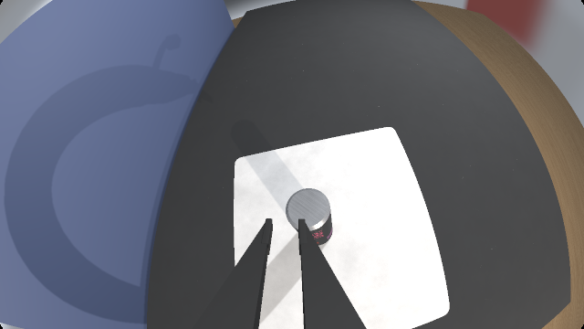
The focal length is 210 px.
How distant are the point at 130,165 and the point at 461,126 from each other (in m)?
0.886

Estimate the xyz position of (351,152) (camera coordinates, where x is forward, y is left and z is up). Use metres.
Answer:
(0.411, -0.122, 0.025)

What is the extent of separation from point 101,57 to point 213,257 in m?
0.594

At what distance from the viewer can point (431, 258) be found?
0.901 feet

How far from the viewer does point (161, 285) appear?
340 millimetres

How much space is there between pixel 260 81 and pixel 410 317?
68.6 centimetres

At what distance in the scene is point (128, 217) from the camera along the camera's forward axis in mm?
438

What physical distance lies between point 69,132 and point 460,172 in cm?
86.6

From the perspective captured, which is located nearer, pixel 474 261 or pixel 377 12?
pixel 474 261

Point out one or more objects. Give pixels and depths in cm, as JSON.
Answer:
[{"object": "can", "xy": [312, 212], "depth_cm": 23.0}]

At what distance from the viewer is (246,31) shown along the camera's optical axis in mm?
866

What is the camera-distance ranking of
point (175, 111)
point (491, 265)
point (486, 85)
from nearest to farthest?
point (491, 265), point (486, 85), point (175, 111)

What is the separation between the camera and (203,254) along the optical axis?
364 mm

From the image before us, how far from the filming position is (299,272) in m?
0.316

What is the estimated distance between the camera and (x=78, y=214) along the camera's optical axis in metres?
0.283

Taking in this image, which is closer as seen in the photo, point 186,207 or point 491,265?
point 491,265

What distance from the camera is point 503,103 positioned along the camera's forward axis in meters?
0.379

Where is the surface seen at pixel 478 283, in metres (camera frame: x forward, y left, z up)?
(0.219, -0.338, -0.215)
